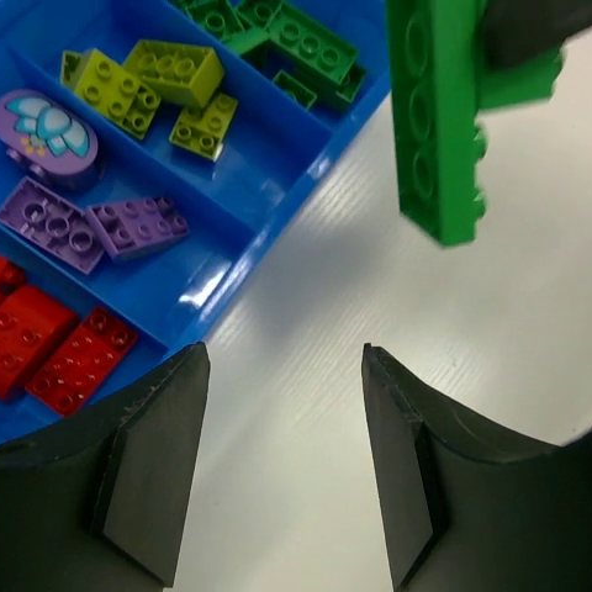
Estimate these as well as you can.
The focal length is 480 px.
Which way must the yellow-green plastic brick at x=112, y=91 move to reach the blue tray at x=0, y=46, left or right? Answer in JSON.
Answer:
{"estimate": "left"}
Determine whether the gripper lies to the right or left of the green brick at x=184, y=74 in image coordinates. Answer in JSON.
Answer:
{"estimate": "right"}
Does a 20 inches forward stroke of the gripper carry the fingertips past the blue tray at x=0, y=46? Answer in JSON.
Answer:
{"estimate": true}
